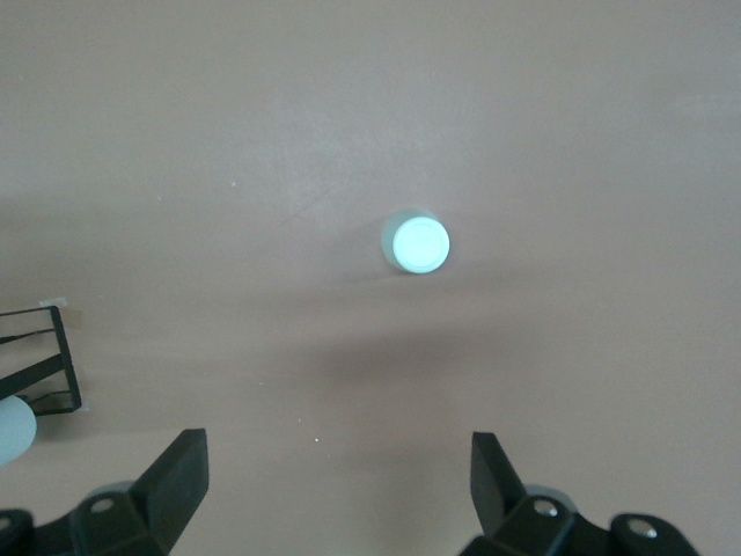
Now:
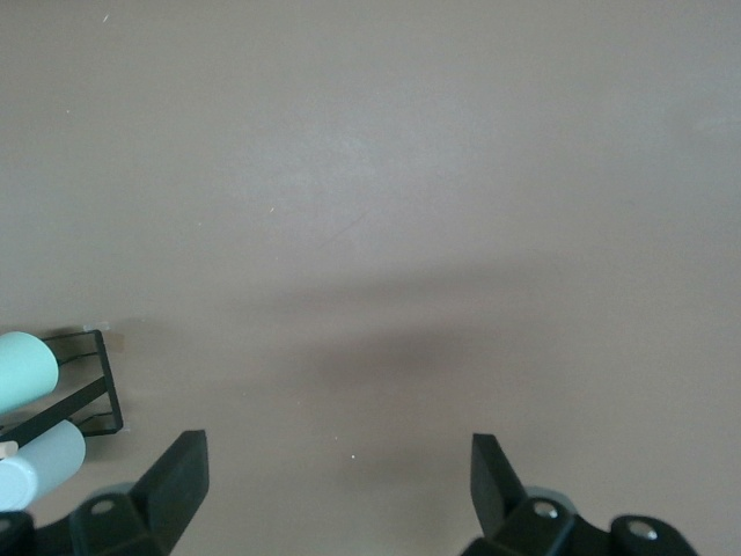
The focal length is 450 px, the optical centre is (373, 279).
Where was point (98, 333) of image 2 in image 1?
[55, 309]
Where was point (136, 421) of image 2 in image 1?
[95, 400]
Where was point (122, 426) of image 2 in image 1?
[80, 405]
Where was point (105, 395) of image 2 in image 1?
[62, 373]
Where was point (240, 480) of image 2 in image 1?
hidden
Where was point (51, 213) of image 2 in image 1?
[4, 184]
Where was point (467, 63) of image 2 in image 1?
[436, 33]
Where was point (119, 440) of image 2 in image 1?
[77, 419]
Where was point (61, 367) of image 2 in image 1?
[12, 342]
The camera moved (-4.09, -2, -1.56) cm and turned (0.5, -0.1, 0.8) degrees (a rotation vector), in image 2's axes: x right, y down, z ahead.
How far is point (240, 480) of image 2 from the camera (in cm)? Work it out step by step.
In image 1: hidden, so can't triangulate
Depth by eye ≈ 57.5 cm
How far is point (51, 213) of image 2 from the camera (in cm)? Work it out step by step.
In image 1: (4, 184)
Lens distortion: small
Without the rotation = (4, 184) rotated by (-0.5, 0.1, -0.8) degrees = (5, 193)
Disparity in x = 5 - 51 = -46 px
Pixels from centre = 5 - 373 = -368 px
Depth = (focal length * move right - pixels from centre * move ahead) / disparity = (450 * (-4.09) - (-368) * (-1.56)) / (-46) = (-1840.5 - 574.08) / (-46) = -2414.58 / (-46) = 52.5 cm
